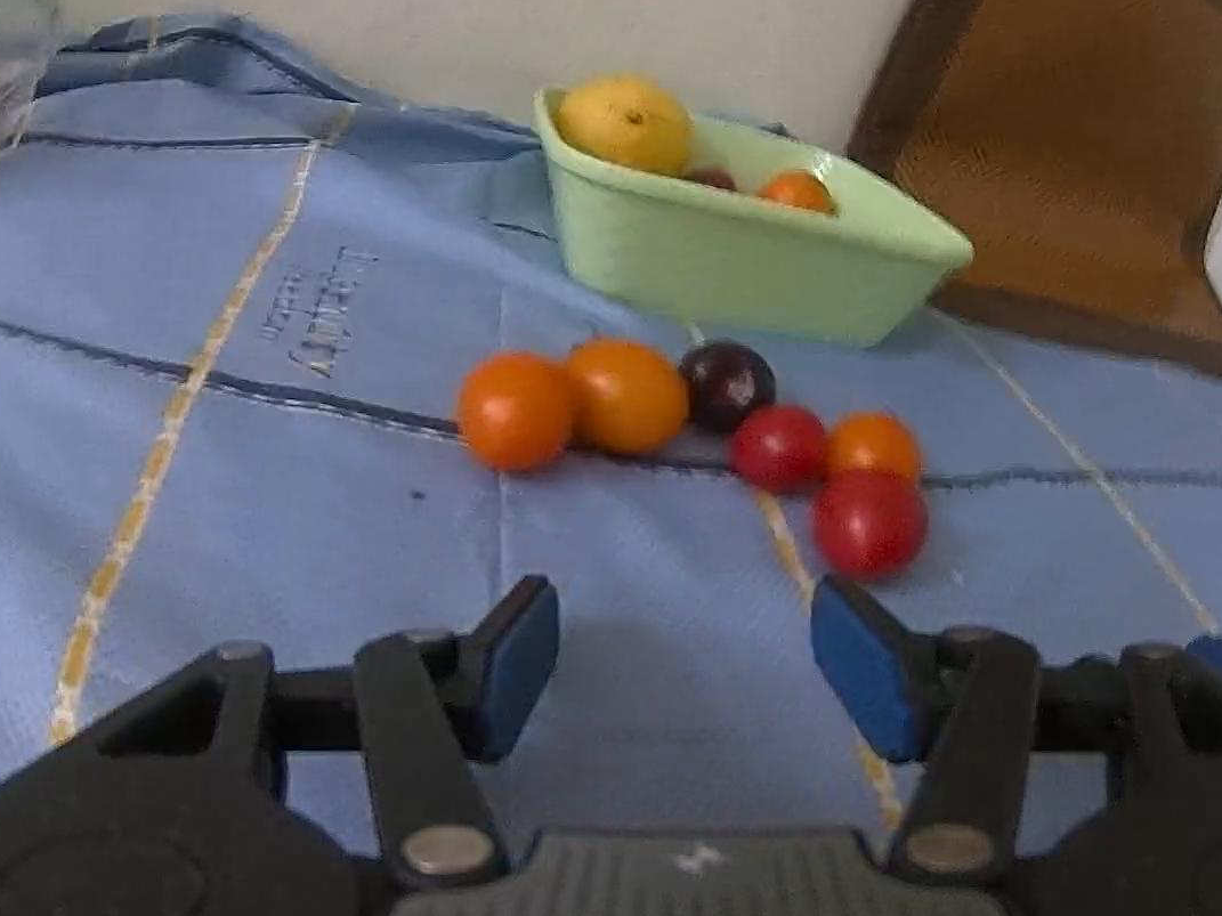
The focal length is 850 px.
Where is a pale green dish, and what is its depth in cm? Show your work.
Location: (698, 253)
Edges: (552, 191), (960, 269)
Size in pixels = √((960 - 552)² + (269 - 191)²) = 415 px
Real size ≈ 15.5 cm
Distance from the camera = focal length × real size / size in pixels = 850 × 15.5 / 415 = 31.7 cm
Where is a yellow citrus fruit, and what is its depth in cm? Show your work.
Location: (622, 120)
Edges: (560, 104), (690, 136)
Size in pixels = √((690 - 560)² + (136 - 104)²) = 134 px
Real size ≈ 6.1 cm
Distance from the camera = focal length × real size / size in pixels = 850 × 6.1 / 134 = 38.7 cm
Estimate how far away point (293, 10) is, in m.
0.37
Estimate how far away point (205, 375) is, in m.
0.20
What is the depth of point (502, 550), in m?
0.18
